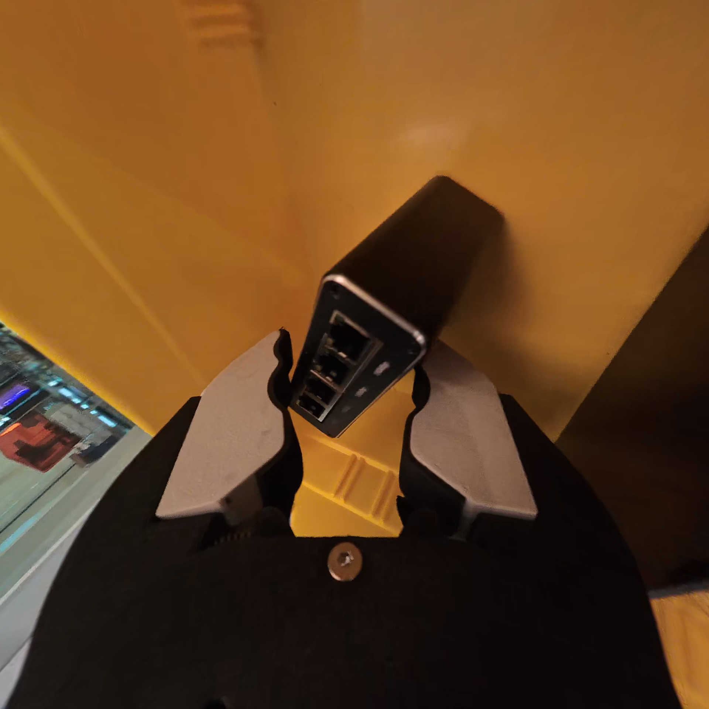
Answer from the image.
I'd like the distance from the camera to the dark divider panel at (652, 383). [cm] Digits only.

7.9

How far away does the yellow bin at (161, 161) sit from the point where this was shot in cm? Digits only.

8.5

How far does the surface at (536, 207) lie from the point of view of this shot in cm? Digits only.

9.2

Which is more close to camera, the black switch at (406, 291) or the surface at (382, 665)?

surface at (382, 665)

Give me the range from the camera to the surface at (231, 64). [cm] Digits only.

9.2

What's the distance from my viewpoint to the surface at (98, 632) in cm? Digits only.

4.5

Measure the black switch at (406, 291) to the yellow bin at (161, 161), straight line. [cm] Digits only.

8.0

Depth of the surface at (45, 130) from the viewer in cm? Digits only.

6.5

